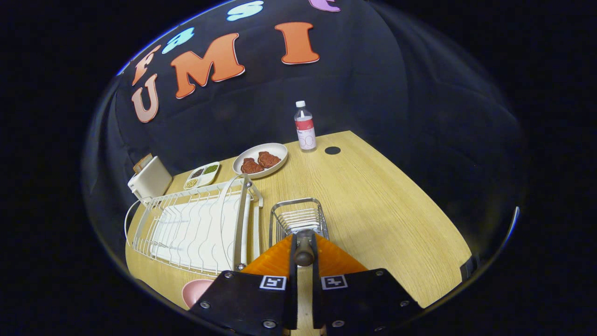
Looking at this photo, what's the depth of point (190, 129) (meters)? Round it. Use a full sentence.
The camera sees point (190, 129) at a depth of 0.53m.
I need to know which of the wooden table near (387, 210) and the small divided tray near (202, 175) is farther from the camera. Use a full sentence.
Between the wooden table near (387, 210) and the small divided tray near (202, 175), the more distant from the lens is the small divided tray.
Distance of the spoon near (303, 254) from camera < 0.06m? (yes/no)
no
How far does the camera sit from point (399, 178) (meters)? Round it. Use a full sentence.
Point (399, 178) sits 0.32m from the camera.
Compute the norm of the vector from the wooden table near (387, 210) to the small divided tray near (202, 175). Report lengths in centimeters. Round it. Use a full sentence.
Measured in 3D, the distance from the wooden table near (387, 210) to the small divided tray near (202, 175) is 59cm.
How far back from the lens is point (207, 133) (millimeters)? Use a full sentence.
Relative to the camera, point (207, 133) sits at a depth of 563mm.
